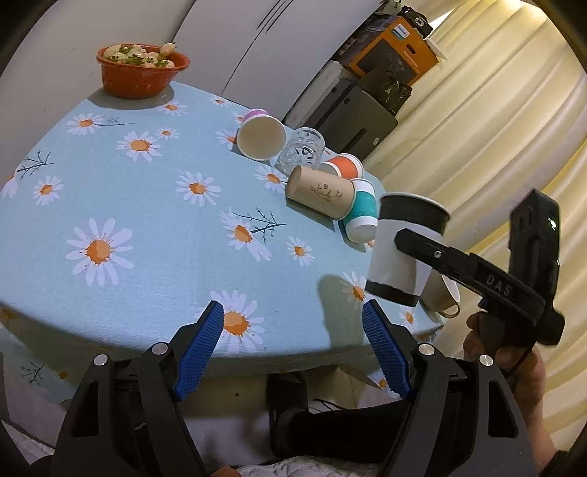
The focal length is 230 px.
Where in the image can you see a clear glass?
[301, 150]

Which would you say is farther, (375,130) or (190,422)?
(375,130)

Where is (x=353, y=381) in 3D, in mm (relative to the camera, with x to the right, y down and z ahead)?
(215, 502, 710)

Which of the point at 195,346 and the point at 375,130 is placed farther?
the point at 375,130

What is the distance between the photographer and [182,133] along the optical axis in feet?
0.900

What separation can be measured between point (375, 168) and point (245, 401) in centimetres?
136.2

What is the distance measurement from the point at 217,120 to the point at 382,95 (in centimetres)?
111.8

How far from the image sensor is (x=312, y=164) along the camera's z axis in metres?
0.350

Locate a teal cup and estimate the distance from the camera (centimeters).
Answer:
[361, 217], 33.5 centimeters

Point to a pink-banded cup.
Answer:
[261, 138]

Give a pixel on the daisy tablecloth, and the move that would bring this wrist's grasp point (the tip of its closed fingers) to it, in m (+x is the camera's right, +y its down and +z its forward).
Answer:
[147, 206], offset (-0.144, -0.073, 0.055)

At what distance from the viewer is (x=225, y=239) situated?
0.731 feet

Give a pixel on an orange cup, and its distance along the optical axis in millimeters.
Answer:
(343,167), 388 millimeters

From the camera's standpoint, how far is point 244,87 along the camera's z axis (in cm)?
126.7

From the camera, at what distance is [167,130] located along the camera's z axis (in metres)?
0.259

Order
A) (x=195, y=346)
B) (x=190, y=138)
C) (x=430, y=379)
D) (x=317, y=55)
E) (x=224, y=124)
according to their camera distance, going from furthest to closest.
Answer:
1. (x=317, y=55)
2. (x=224, y=124)
3. (x=190, y=138)
4. (x=195, y=346)
5. (x=430, y=379)

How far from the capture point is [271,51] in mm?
1075

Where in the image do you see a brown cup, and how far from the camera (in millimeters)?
[319,193], 307 millimeters

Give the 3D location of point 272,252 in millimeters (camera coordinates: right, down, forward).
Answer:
(-25, 8, 251)

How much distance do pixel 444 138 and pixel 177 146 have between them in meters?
1.248

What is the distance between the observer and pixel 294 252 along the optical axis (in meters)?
0.272

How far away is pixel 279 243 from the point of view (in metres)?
0.267

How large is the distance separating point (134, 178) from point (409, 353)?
270 mm
